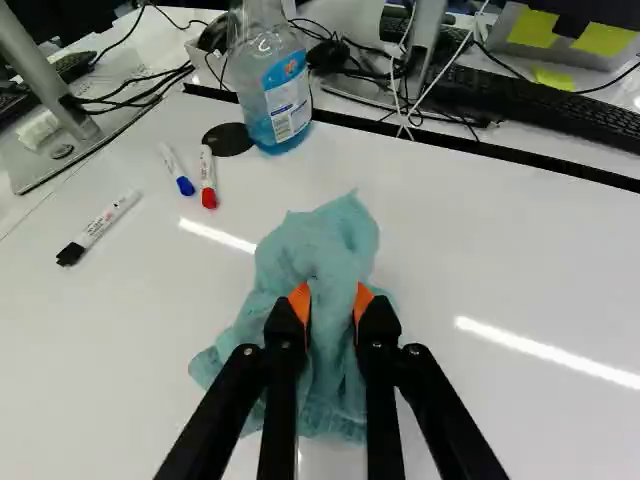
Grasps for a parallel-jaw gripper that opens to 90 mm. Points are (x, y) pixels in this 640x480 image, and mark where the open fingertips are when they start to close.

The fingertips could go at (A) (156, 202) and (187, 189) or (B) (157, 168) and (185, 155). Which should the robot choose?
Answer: B

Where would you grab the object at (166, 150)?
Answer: [[163, 174], [188, 164]]

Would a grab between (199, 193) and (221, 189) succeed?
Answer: Yes

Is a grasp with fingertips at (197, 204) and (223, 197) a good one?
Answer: No

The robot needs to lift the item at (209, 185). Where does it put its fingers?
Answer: [[196, 179], [222, 174]]

